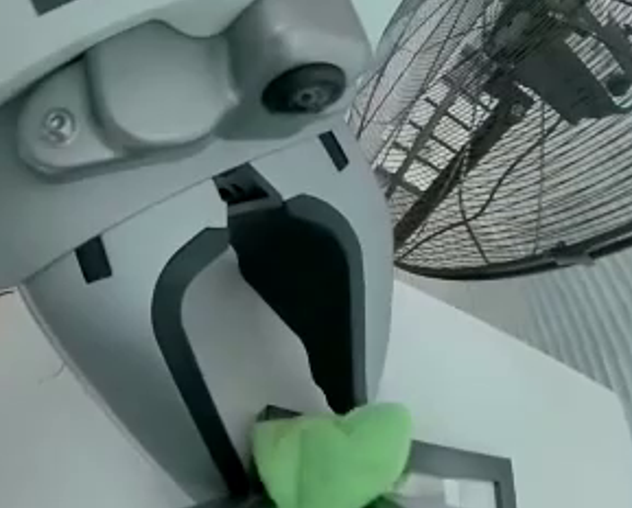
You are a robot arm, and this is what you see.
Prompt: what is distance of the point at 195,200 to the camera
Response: Estimated at 9.8 centimetres.

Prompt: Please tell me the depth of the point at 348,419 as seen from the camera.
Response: Somewhere near 8.5 centimetres.

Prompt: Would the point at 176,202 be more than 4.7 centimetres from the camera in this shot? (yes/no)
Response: Yes.

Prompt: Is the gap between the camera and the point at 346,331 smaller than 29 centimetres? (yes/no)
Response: Yes.

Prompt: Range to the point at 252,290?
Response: It's 17.0 centimetres away.

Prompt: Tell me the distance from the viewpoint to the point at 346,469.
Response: Around 6.9 centimetres.

